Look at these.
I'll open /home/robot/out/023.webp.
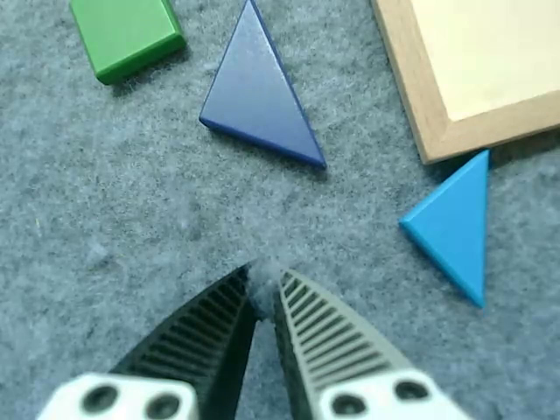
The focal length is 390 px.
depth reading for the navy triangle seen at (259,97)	13.1 cm
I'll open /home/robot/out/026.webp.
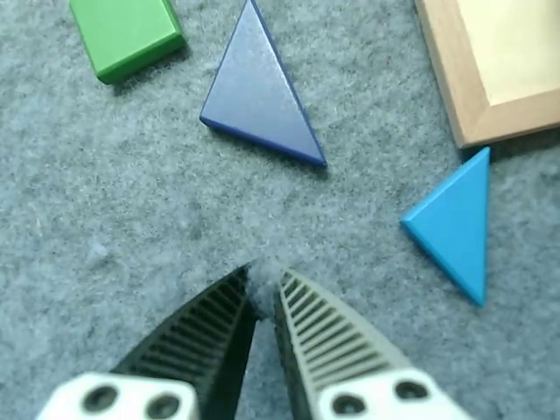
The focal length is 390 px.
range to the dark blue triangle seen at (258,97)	13.1 cm
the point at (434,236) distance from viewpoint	11.8 cm
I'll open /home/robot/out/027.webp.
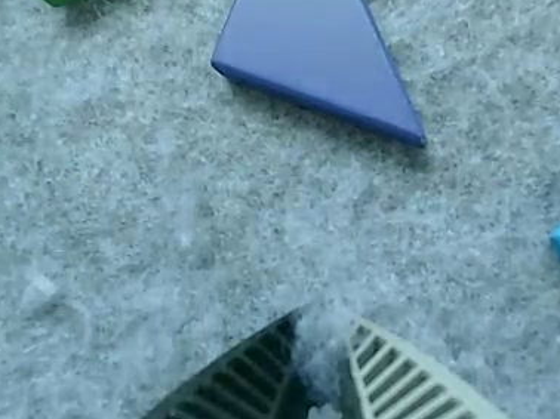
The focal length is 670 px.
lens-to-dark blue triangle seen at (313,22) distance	13.2 cm
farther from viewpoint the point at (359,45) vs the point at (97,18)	the point at (97,18)
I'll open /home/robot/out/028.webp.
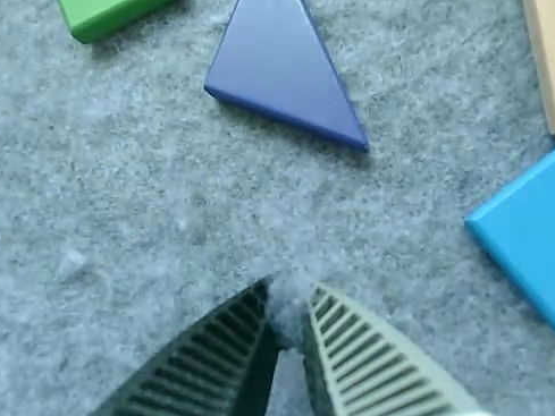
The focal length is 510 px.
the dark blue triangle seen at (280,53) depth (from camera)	13.2 cm
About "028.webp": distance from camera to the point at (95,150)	15.1 cm
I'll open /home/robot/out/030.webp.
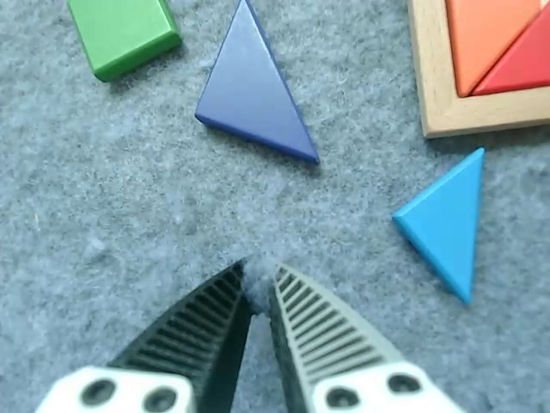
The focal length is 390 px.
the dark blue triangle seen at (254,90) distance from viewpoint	13.1 cm
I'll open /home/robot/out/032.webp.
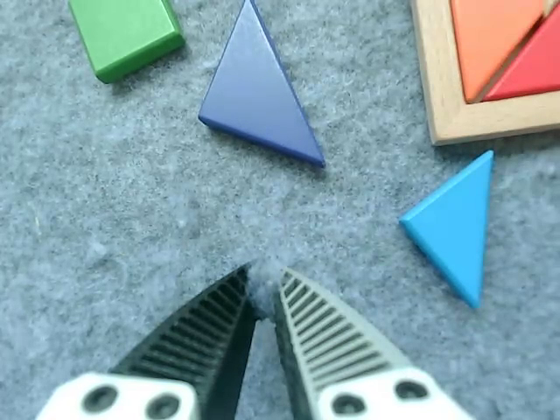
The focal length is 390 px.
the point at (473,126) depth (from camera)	11.9 cm
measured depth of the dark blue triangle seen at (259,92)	13.1 cm
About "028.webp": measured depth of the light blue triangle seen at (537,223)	11.4 cm
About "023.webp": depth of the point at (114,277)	14.3 cm
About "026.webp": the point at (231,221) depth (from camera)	13.8 cm
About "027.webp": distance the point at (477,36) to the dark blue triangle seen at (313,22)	3.3 cm
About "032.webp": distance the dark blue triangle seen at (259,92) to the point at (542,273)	10.5 cm
